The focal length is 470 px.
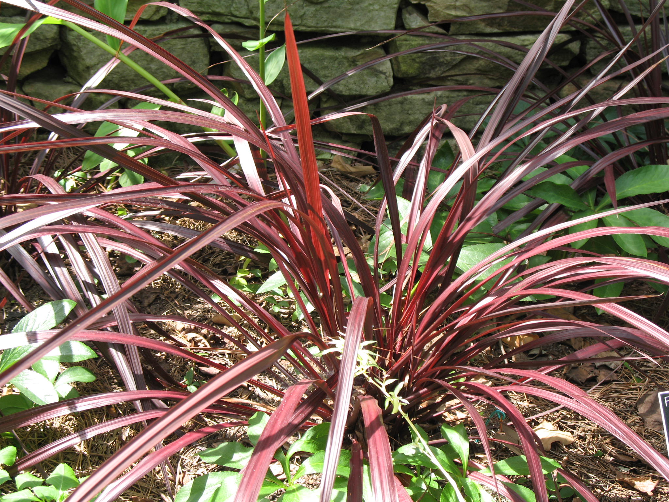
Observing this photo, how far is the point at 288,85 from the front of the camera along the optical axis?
1.92 m

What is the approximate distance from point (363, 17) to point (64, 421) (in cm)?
166

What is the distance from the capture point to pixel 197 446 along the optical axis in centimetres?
114

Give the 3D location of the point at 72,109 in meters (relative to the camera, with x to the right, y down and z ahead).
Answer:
(-0.59, -0.32, 1.05)

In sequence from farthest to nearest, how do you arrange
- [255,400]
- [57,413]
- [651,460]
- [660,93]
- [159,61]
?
[159,61]
[660,93]
[255,400]
[57,413]
[651,460]

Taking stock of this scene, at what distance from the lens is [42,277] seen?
1.09 metres

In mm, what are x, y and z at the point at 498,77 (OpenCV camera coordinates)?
(641, -676, 1832)

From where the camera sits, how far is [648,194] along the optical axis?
5.04 feet

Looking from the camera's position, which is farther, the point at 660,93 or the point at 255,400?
the point at 660,93

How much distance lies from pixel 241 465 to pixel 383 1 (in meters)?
1.67

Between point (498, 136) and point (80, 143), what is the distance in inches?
32.3

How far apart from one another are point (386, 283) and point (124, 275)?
33.5 inches

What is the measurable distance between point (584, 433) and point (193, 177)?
4.44 ft

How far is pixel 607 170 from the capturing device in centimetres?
125

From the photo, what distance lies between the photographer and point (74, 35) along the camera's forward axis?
5.72ft

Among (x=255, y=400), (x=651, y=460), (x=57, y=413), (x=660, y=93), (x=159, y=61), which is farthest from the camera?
(x=159, y=61)

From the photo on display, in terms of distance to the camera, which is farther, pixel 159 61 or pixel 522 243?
pixel 159 61

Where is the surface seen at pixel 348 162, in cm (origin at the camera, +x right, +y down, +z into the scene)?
(6, -38, 202)

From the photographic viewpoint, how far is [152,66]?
5.98 ft

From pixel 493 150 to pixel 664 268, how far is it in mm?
1133

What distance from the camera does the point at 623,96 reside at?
1.84 metres

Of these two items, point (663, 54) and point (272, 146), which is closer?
point (272, 146)

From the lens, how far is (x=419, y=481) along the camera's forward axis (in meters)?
0.88
